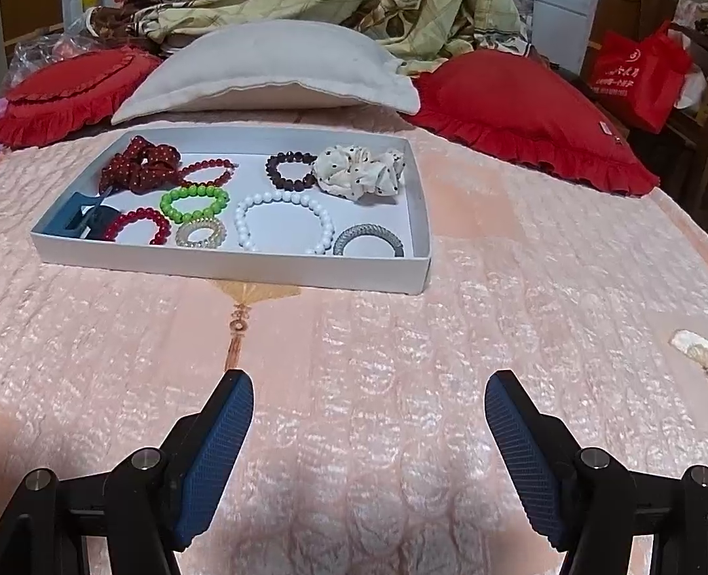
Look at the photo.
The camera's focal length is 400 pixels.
1. Find a cream scrunchie. Give the pixel, then the depth in centimeters.
(363, 172), 34.1 centimetres
2. Point to the red dotted scrunchie, then give the depth in centimeters.
(140, 166), 35.8 centimetres
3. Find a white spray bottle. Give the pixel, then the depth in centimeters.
I don't see any white spray bottle in this image.
4. Depth to the spot at (475, 269), please. [centimeters]
Approx. 31.6 centimetres
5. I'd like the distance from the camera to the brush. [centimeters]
This photo doesn't show any brush.
6. Taking depth into account, what's the distance between the spot at (456, 519) and the blue hair clip at (84, 213) (centimeters)?
Approx. 37.9 centimetres
7. Give the pixel coordinates of a red bag.
(644, 74)
8. What distance is there between the spot at (567, 336) and the spot at (477, 41) (centimeters)?
Approx. 96.2 centimetres
